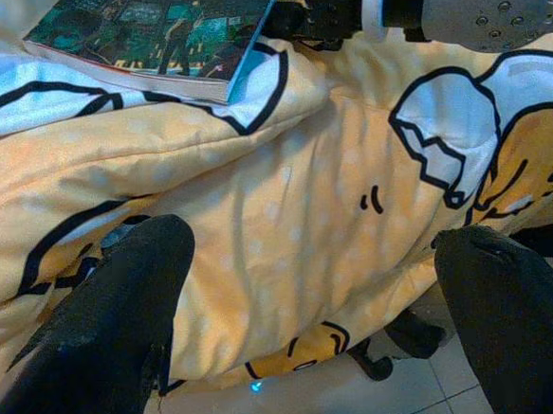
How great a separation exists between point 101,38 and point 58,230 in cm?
14.1

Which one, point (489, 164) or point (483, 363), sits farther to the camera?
point (489, 164)

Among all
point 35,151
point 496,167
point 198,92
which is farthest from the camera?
point 496,167

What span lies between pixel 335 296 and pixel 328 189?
10.0 centimetres

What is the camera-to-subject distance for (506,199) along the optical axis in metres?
0.374

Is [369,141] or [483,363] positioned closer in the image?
[483,363]

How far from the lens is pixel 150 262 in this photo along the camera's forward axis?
0.245 ft

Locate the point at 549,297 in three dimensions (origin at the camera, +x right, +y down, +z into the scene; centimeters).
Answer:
(4.7, 1.6, 6.5)

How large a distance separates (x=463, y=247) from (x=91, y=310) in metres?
0.079

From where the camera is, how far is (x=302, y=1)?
29.4 cm

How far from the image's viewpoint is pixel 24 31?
0.243m

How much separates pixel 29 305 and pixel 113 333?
0.165 meters

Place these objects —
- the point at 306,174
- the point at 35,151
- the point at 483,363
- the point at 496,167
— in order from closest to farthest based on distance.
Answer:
1. the point at 483,363
2. the point at 35,151
3. the point at 306,174
4. the point at 496,167

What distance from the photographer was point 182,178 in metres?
0.219

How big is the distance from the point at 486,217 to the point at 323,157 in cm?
20.9

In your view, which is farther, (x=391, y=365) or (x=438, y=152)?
(x=391, y=365)

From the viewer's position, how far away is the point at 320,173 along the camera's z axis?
0.940ft

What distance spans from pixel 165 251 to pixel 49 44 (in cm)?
23.0

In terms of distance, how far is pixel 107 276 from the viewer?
0.226 feet

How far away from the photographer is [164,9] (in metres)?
0.265

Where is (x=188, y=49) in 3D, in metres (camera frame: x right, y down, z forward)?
(-0.055, -0.099, 0.243)

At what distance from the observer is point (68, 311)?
6.2 cm

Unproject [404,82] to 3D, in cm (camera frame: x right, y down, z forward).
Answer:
(10.2, -9.9, 30.6)
